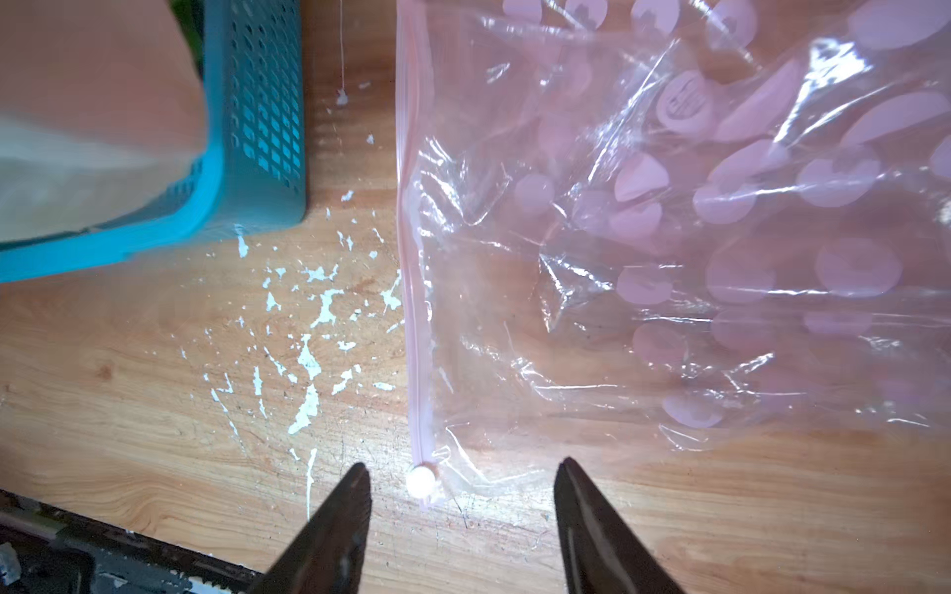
### Estimate the straight-line distance from the gripper tips to the teal basket seen at (242,192). Use inches. A rough figure will do. Just the number.
8

